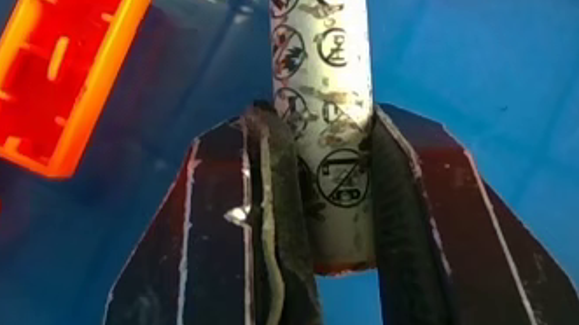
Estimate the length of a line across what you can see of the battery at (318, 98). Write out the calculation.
True size ≈ 1.3 cm
Endpoints: (275, 101), (371, 95)
Apparent size = sqrt((371 - 275)^2 + (101 - 95)^2) = 96 px
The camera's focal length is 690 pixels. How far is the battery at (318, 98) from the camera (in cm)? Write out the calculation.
Distance from the camera = focal length * true size / apparent size = 690 * 1.3 / 96 = 9.3 cm
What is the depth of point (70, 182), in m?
0.109
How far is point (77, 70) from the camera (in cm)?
10.2
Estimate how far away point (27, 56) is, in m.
0.102
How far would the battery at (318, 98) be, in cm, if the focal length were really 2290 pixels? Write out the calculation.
Distance from the camera = focal length * true size / apparent size = 2290 * 1.3 / 96 = 31.0 cm
